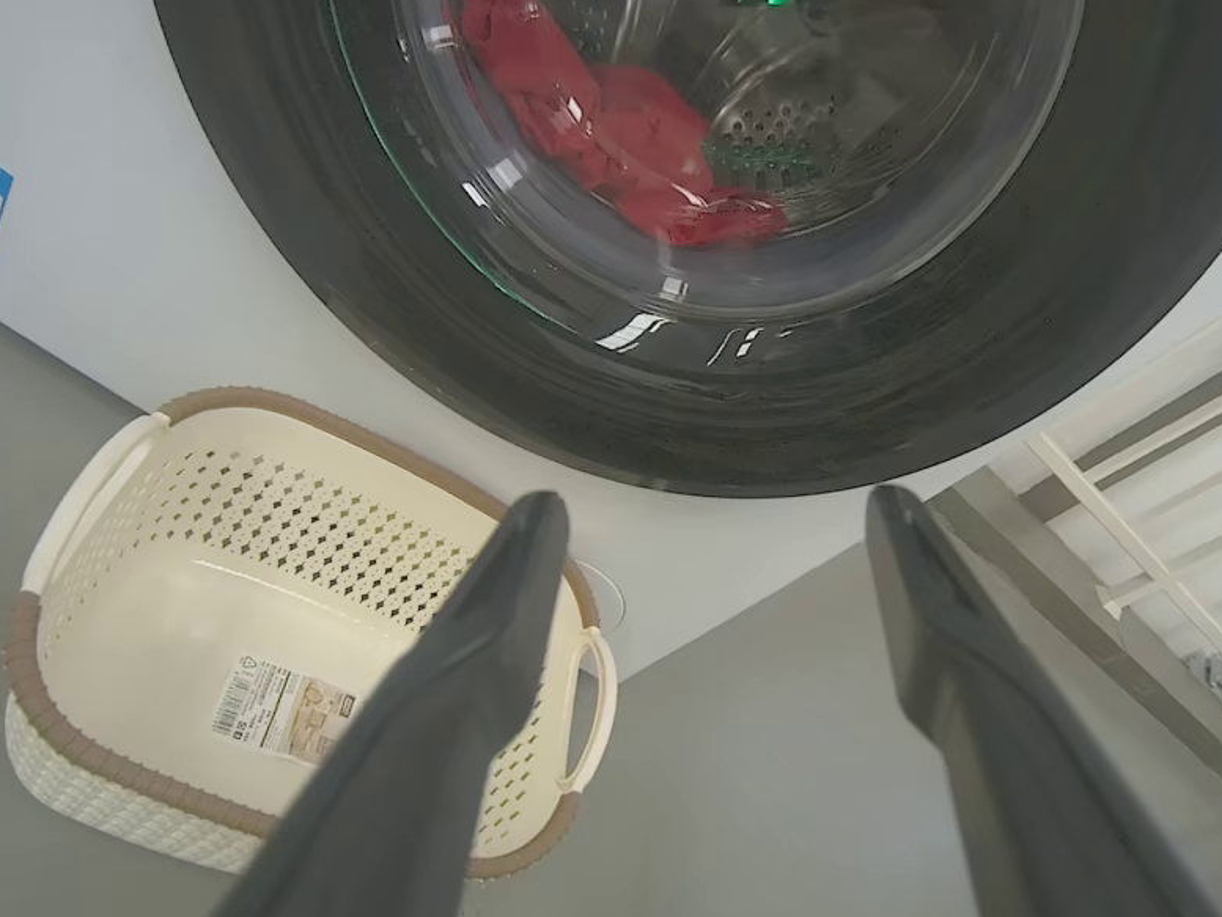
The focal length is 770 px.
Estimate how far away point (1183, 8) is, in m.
0.317
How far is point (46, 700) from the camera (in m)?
0.310
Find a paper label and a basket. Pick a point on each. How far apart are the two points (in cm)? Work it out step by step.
Paper label: pixel (285, 713), depth ≈ 50.0 cm
Basket: pixel (257, 548), depth ≈ 54.2 cm
Offset in the image plane ≈ 11.3 cm
Depth offset = 54.2 − 50.0 = 4.2 cm
Straight-line distance = √(offset in the image plane² + depth offset²) = √(11.3² + 4.2²) = 12.1 cm
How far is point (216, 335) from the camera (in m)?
0.511
